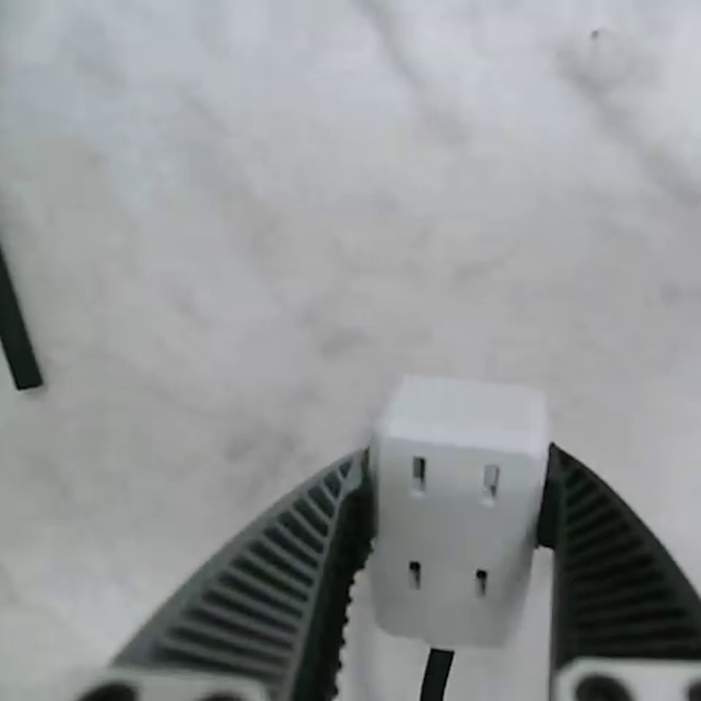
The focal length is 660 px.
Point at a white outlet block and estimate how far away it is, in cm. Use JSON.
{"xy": [459, 446], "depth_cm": 10.6}
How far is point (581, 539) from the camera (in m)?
0.101
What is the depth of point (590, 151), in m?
0.130
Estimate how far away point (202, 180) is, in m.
0.134
